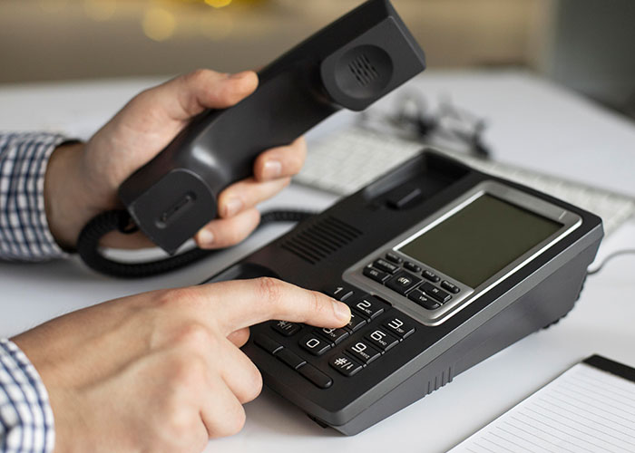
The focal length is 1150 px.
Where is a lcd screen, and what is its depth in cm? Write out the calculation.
Position in the image: (481, 240)
Opposite edges: (401, 251), (561, 224)
Size in pixels = sqrt((561 - 401)**2 + (251 - 224)**2) = 162 px
Physical size ~ 8.6 cm
Depth = focal length * physical size / size in pixels = 1150 * 8.6 / 162 = 61.0 cm
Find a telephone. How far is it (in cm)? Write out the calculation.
Position in the image: (417, 286)
Opposite edges: (254, 362), (583, 210)
Size in pixels = sqrt((583 - 254)**2 + (362 - 210)**2) = 362 px
Physical size ~ 18.7 cm
Depth = focal length * physical size / size in pixels = 1150 * 18.7 / 362 = 59.4 cm
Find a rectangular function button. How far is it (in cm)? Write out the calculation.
Position in the image: (403, 282)
Opposite edges: (385, 284), (420, 279)
Size in pixels = sqrt((420 - 385)**2 + (284 - 279)**2) = 35 px
Physical size ~ 1.8 cm
Depth = focal length * physical size / size in pixels = 1150 * 1.8 / 35 = 59.1 cm
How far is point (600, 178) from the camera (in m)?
0.853
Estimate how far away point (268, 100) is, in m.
0.682
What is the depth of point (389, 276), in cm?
59.7
